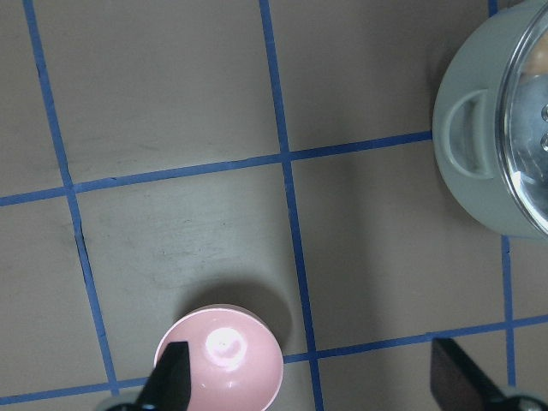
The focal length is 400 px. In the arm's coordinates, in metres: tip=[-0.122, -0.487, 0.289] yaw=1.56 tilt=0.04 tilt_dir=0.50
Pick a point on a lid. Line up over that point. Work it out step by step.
Lid: pixel (524, 183)
Going straight down, the gripper lands at: (282, 221)
Offset right in the picture ≈ 0.190 m
Offset up in the picture ≈ 0.051 m
Picture right, in the arm's axes = (cos(yaw), sin(yaw)) = (cos(1.56), sin(1.56)) = (0.011, 1.000)
Picture up, in the arm's axes = (-sin(yaw), cos(yaw)) = (-1.000, 0.011)
Move = offset right · picture right + offset up · picture up = 0.190 · (0.011, 1.000) + 0.051 · (-1.000, 0.011) = (-0.049, 0.191) m
New position = tip + move = (-0.122, -0.487) + (-0.049, 0.191) = (-0.171, -0.296) m
Length of the move = √((-0.049)² + 0.191²) = 0.197 m
Already lined up (within 0.02 m)? 0.197 ≥ 0.02, so no
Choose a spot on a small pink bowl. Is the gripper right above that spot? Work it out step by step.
Small pink bowl: pixel (236, 360)
Going straight down, the gripper lands at: (282, 221)
Offset right in the picture ≈ -0.055 m
Offset up in the picture ≈ -0.162 m
Picture right, in the arm's axes = (cos(yaw), sin(yaw)) = (cos(1.56), sin(1.56)) = (0.011, 1.000)
Picture up, in the arm's axes = (-sin(yaw), cos(yaw)) = (-1.000, 0.011)
Move = offset right · picture right + offset up · picture up = -0.055 · (0.011, 1.000) + (-0.162) · (-1.000, 0.011) = (0.161, -0.057) m
New position = tip + move = (-0.122, -0.487) + (0.161, -0.057) = (0.039, -0.544) m
Length of the move = √(0.161² + (-0.057)²) = 0.171 m
Lined up (within 0.02 m)? 0.171 ≥ 0.02, so no
